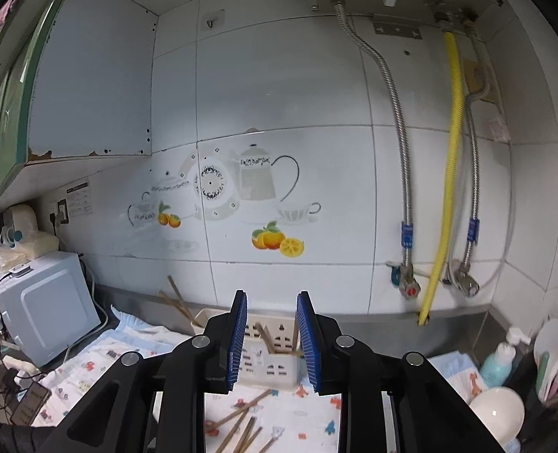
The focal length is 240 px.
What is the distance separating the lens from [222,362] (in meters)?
0.07

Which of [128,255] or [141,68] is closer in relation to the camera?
[141,68]

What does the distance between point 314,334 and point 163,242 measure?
1.650 ft

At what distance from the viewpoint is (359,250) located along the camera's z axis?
0.41 meters

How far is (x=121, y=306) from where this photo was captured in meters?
0.57

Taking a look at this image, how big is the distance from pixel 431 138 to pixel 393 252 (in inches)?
8.85

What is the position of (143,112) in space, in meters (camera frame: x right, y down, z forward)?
(-0.295, -0.258, 0.415)

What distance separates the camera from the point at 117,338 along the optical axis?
49.6cm

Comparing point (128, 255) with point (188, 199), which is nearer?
point (188, 199)

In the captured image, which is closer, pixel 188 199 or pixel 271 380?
pixel 271 380

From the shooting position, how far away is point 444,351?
1.269ft

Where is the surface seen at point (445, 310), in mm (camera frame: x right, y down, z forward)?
(361, 173, 389)

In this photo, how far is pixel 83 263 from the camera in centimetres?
52.9

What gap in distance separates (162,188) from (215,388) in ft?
1.61

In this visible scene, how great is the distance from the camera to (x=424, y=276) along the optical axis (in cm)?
39.3

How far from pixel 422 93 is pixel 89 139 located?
0.59m

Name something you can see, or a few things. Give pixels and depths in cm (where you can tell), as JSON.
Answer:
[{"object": "holder", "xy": [270, 365], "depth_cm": 36.0}, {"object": "pale blue appliance", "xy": [47, 304]}, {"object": "loose chopsticks", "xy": [240, 437], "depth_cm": 26.3}, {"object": "phone", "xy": [31, 401]}]

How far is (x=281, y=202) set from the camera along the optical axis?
424mm
